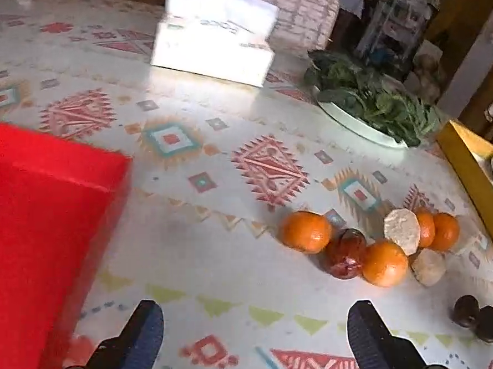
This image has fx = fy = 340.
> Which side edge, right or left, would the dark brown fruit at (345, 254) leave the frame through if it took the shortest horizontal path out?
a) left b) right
b
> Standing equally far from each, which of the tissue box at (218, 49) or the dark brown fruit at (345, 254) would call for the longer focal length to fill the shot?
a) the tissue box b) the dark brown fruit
b
